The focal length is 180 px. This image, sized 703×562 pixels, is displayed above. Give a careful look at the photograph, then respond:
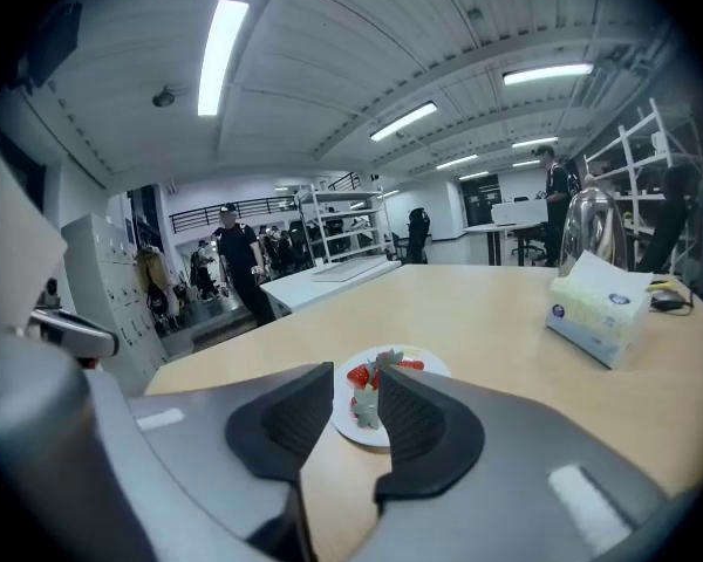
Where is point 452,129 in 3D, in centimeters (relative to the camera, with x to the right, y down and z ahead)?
(208.7, -316.3, 266.9)

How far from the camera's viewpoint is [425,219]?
76.54 inches

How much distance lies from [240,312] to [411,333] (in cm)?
309.9

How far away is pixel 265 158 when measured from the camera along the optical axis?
262.6cm

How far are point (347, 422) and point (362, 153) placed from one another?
470.3cm

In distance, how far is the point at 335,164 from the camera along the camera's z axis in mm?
3594

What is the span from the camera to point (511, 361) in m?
0.166

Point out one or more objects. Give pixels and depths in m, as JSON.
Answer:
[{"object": "strawberries", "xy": [357, 377], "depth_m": 0.195}, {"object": "plate", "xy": [436, 365], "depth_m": 0.195}]

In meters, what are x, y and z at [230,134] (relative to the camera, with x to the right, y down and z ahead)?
(-1.728, -2.061, 1.773)

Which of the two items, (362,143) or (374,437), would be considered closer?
(374,437)

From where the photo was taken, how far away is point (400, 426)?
78 mm

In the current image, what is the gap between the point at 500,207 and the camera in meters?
1.560

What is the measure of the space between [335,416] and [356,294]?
41.5 centimetres

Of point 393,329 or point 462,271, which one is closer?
point 393,329

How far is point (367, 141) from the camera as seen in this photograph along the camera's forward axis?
3.068 meters

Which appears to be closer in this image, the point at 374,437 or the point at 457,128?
the point at 374,437

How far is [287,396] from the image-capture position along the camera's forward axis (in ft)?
0.205

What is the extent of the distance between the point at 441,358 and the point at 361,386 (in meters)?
0.116
